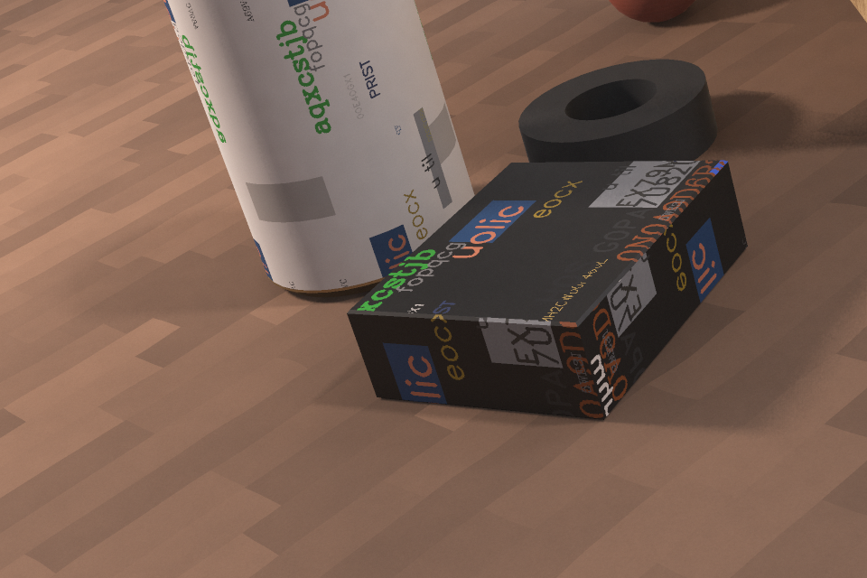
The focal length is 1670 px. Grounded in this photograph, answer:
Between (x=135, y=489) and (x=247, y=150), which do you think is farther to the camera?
(x=247, y=150)

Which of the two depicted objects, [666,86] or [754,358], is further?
[666,86]

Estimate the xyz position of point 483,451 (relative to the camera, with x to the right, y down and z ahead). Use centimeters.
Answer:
(1.3, 4.1, 42.6)

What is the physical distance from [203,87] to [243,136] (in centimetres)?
2.0

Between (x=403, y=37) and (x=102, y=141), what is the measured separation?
0.281m

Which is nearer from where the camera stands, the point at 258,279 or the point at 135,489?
the point at 135,489

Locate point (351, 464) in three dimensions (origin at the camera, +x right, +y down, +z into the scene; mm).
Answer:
(-21, 46, 439)

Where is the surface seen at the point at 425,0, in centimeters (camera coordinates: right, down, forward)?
(-0.4, -13.8, 80.0)

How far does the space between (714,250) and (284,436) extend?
0.130 metres

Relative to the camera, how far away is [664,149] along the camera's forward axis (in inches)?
21.21

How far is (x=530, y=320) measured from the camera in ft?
1.372

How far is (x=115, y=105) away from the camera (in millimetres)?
797

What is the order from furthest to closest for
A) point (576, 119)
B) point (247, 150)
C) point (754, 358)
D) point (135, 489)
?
point (576, 119) > point (247, 150) > point (135, 489) > point (754, 358)

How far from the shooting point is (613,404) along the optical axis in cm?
42.4

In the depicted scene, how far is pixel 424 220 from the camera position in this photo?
52.3 centimetres

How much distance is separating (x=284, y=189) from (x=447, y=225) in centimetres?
5.9

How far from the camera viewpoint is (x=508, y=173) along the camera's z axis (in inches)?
19.89

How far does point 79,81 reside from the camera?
2.797 feet

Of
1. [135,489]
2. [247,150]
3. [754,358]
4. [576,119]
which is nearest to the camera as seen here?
[754,358]

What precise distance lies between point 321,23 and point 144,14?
1.552ft

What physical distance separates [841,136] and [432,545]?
21.6 cm

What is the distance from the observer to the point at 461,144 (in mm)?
619

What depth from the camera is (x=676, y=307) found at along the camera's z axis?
44.9 centimetres
